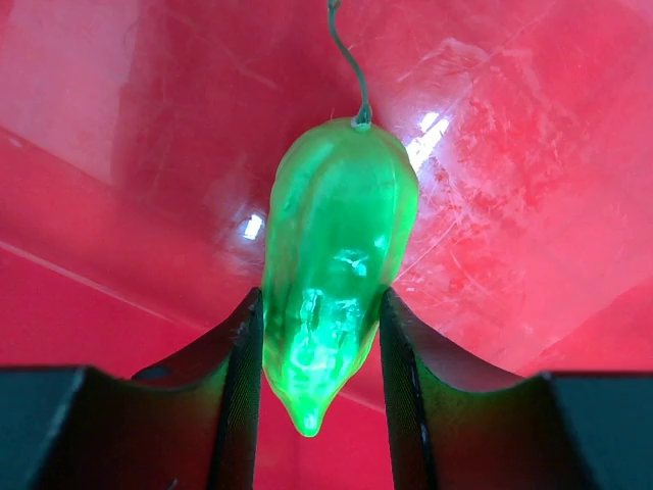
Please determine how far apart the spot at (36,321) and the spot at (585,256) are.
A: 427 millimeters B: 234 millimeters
B
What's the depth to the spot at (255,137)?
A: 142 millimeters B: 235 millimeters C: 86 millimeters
A
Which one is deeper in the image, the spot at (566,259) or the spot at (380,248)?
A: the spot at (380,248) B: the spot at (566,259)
B
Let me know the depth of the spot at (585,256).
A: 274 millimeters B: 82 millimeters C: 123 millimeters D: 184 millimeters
D
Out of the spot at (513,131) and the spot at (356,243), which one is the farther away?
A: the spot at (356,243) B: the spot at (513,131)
B
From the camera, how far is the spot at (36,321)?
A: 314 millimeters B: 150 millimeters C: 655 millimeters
B
